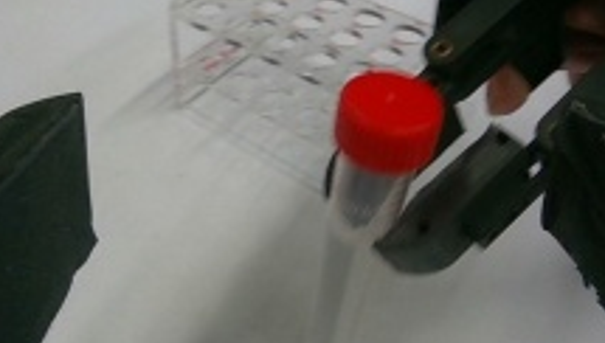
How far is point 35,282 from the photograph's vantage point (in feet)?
0.267

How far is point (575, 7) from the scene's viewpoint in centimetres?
17.9

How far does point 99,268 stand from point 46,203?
0.718 ft

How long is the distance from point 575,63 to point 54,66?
319mm

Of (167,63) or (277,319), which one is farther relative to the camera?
(167,63)

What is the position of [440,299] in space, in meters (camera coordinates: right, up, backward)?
(0.063, -0.058, -0.294)

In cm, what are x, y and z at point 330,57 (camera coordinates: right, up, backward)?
(1.4, 5.8, -30.7)

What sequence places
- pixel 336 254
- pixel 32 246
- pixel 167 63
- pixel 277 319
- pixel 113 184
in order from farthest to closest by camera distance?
pixel 167 63 → pixel 113 184 → pixel 277 319 → pixel 336 254 → pixel 32 246

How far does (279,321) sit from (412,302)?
62mm

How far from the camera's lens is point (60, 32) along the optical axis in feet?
1.368

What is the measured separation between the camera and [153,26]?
43.0cm

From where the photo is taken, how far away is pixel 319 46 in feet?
1.020

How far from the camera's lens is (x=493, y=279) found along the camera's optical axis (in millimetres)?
303

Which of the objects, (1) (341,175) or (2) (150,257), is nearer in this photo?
(1) (341,175)

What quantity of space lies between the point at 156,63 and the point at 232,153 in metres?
0.100

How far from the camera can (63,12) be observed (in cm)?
43.4

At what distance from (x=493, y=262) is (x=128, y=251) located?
0.585ft

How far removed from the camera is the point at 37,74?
38.3cm

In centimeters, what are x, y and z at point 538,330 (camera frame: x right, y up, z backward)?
(10.4, -7.0, -28.7)

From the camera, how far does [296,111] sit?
0.360m

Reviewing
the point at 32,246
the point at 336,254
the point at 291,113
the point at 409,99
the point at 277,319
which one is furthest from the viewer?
the point at 291,113

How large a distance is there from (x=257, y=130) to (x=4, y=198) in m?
0.284

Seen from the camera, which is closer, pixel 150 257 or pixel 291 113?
pixel 150 257
